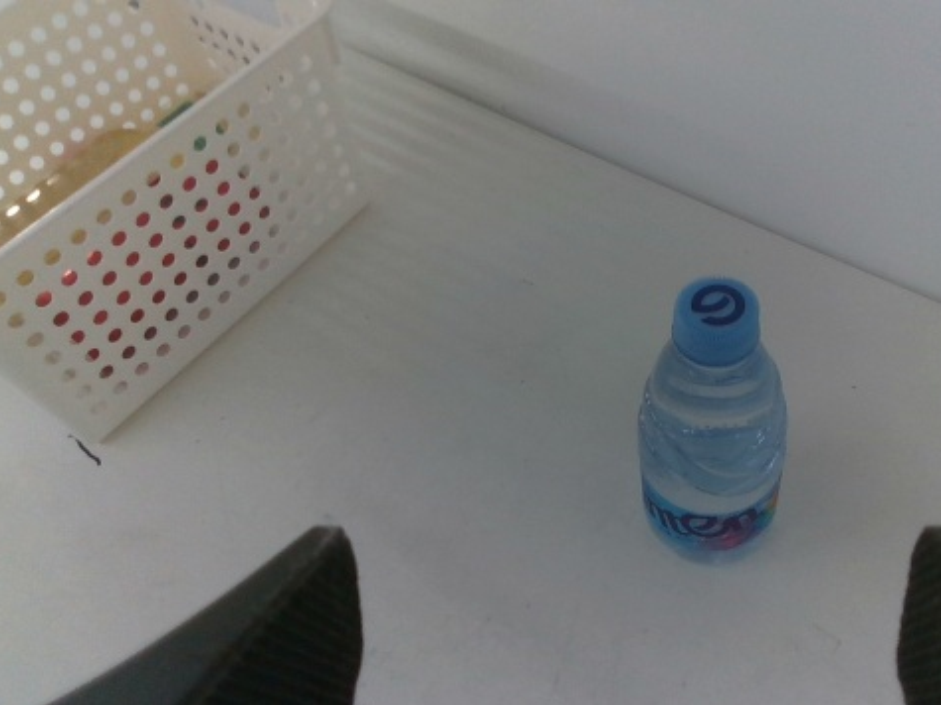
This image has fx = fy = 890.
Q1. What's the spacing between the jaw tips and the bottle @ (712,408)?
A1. 9.1 in

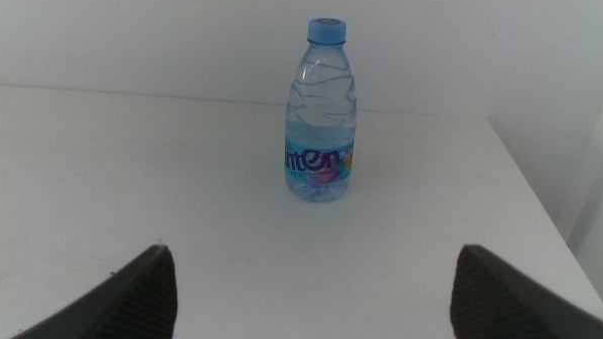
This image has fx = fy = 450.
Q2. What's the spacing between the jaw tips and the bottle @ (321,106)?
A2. 11.2 in

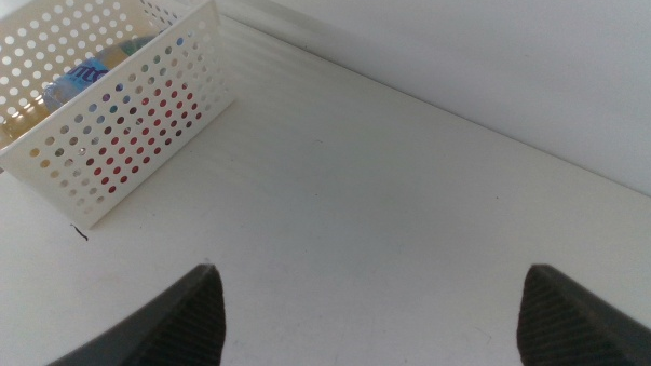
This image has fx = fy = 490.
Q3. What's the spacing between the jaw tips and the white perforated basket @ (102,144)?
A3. 16.4 in

